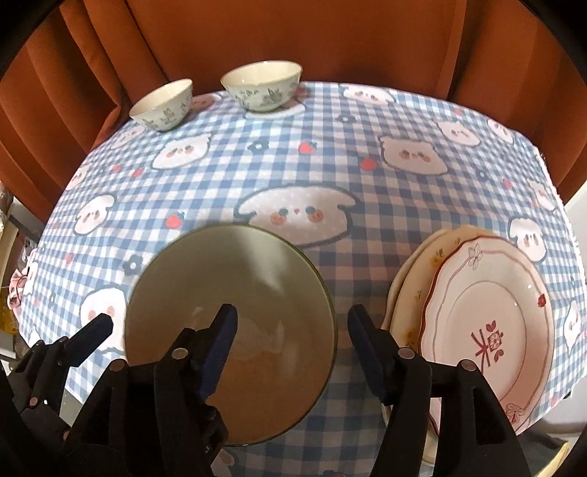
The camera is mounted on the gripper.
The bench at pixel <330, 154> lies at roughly 25.6 cm from the camera.
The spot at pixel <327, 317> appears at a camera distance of 11.0 cm.
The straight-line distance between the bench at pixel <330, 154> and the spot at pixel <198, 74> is 36.1 cm.
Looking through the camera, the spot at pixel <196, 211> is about 23.1 cm away.
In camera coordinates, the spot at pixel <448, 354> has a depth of 12.6 cm.
